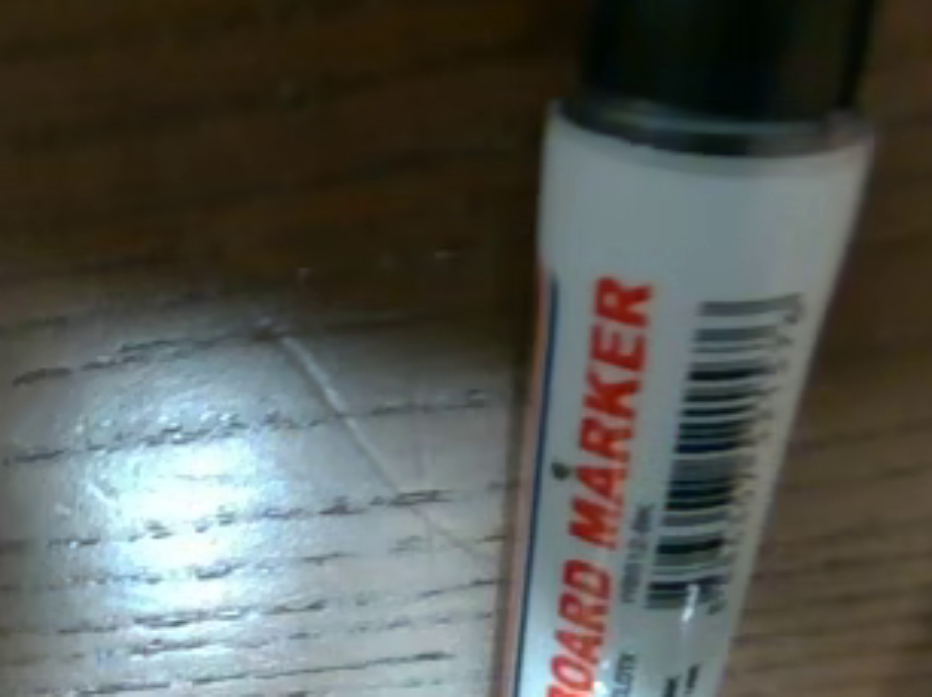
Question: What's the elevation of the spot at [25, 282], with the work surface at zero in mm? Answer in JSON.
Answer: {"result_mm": 0}

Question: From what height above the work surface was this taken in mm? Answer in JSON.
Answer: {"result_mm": 62}

